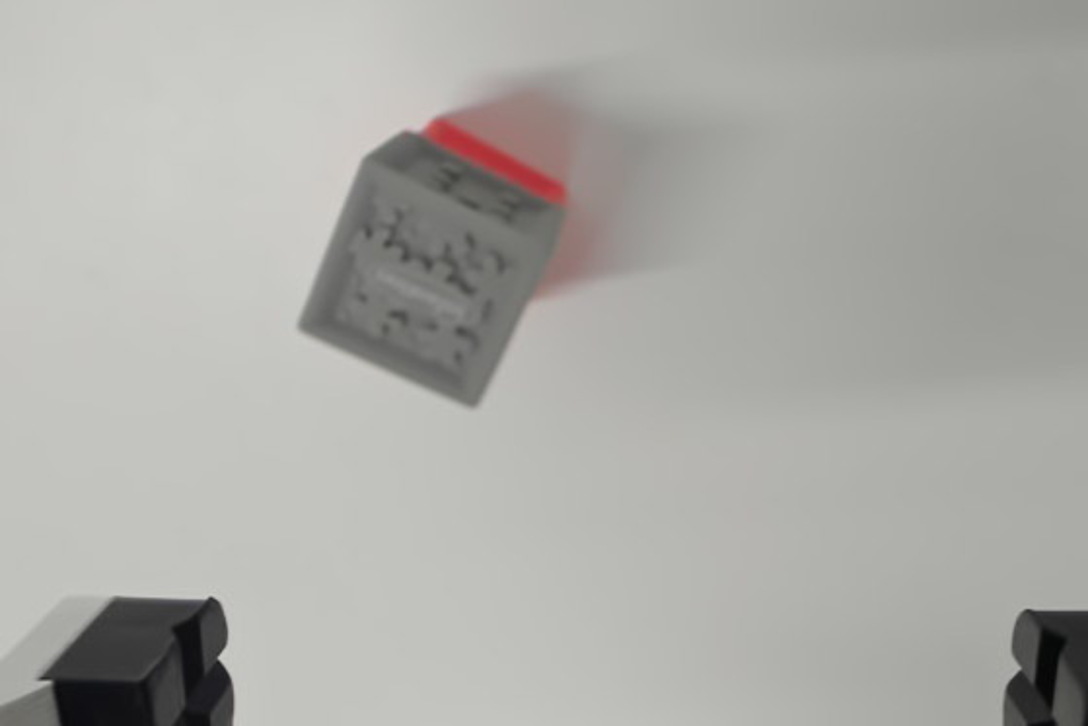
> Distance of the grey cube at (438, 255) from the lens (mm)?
276
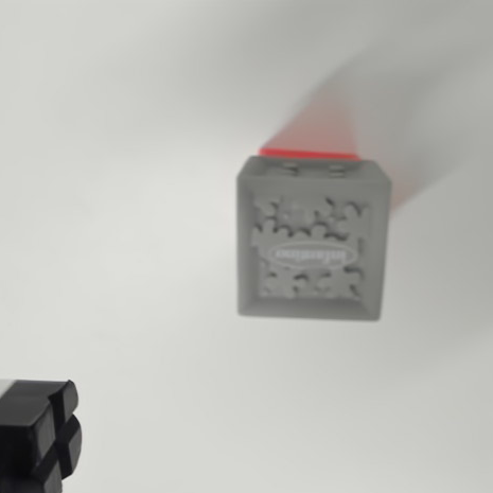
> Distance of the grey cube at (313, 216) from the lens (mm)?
195
